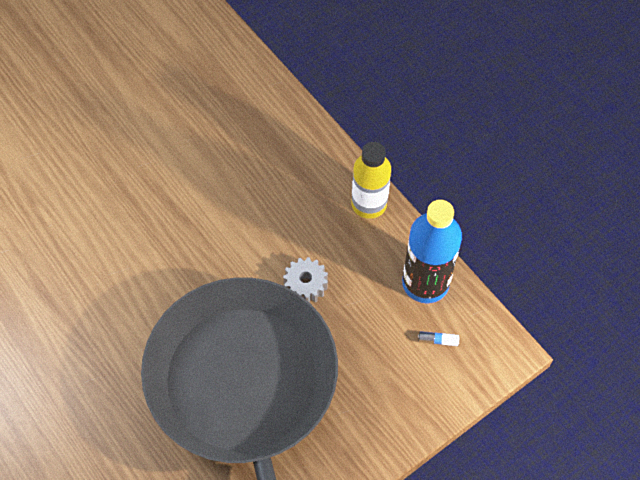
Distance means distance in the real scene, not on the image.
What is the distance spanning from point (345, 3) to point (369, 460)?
1727 mm

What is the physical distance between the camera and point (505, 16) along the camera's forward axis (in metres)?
2.798

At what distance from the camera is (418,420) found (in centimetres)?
135.0

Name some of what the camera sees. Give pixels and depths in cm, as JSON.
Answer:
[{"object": "gear", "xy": [306, 273], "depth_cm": 142.3}, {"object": "pan", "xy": [240, 371], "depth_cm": 137.4}]

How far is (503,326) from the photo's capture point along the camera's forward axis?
1.407 m

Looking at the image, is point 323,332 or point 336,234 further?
point 336,234

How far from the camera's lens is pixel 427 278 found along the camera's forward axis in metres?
1.355

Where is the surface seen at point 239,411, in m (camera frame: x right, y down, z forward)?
(-0.099, 0.211, 1.350)

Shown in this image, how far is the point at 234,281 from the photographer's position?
4.553 ft

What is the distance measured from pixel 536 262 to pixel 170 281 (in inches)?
49.19

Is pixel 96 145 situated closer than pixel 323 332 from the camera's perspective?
No

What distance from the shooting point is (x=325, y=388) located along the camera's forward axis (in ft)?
4.392

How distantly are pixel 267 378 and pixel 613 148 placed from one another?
151.7 centimetres

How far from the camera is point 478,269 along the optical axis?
2.470m

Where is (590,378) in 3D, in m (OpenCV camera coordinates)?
(0.581, 0.298, 2.353)

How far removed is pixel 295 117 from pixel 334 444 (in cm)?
47.8

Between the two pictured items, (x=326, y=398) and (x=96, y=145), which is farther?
(x=96, y=145)

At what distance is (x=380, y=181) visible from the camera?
1.396m
